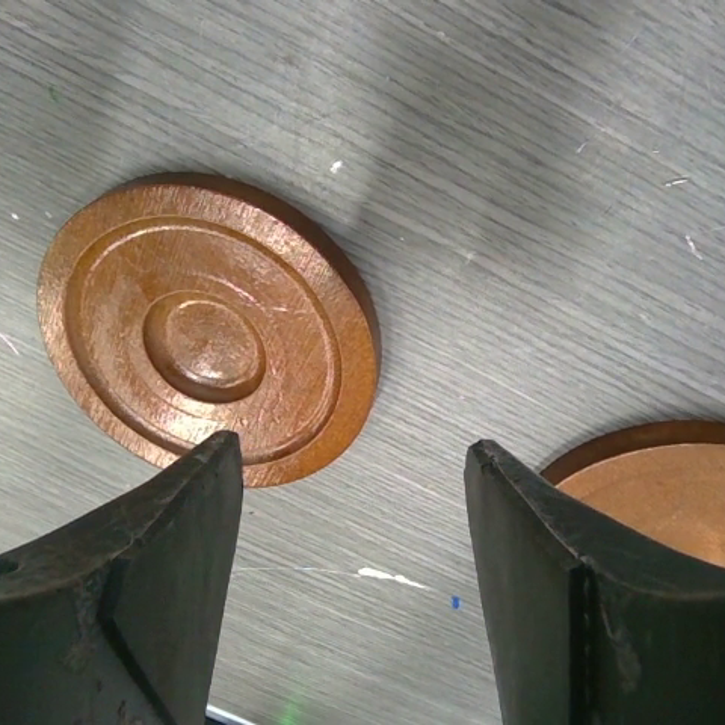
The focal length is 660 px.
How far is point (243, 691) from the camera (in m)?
0.334
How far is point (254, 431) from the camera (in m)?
0.219
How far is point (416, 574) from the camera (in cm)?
26.1
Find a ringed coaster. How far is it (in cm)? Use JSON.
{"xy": [210, 320], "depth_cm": 20.1}
